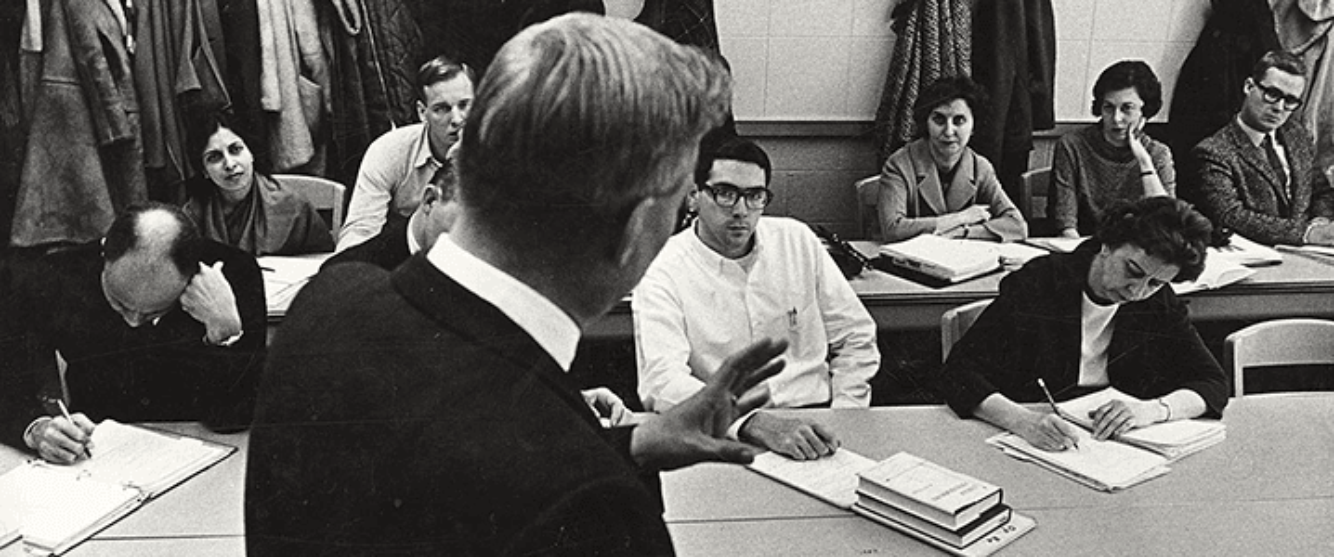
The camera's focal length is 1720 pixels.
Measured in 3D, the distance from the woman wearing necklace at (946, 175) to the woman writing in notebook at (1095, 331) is 0.91 m.
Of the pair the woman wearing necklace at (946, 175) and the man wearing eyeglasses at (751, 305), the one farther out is the woman wearing necklace.
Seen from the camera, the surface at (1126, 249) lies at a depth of 3.40 m.
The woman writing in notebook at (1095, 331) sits 3.50 m from the camera.
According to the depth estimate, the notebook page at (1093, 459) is 3.02 m from the camera.
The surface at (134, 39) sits 2.68 m from the camera.
